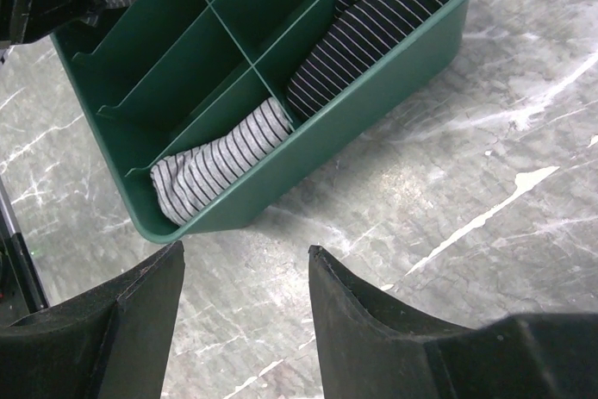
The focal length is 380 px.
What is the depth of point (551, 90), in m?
0.211
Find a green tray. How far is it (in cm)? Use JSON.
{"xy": [369, 104], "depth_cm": 21.4}
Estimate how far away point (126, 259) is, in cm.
36.1
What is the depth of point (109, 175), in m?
0.382
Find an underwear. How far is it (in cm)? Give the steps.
Position in the image: (217, 158)
Edge pixels: (159, 202), (281, 107)
Size in pixels = sqrt((281 - 159)^2 + (202 - 107)^2) = 155 px
Physical size ≈ 10.1 cm
Depth = focal length * physical size / size in pixels = 380 * 10.1 / 155 = 24.8 cm
